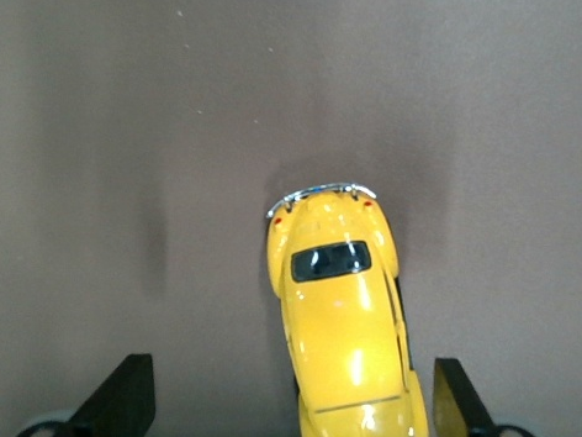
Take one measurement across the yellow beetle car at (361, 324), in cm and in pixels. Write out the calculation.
Physical size ≈ 3.8 cm
Edge pixels: (286, 338), (404, 316)
Apparent size = √((404 - 286)² + (338 - 316)²) = 120 px
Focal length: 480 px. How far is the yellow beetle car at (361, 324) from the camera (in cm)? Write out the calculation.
Depth = focal length · physical size / apparent size = 480 · 3.8 / 120 = 15.2 cm
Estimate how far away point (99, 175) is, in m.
0.176
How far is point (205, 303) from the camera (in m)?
0.180
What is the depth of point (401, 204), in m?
0.176
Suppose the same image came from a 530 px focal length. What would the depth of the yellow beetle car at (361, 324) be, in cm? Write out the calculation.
Depth = focal length · physical size / apparent size = 530 · 3.8 / 120 = 16.8 cm
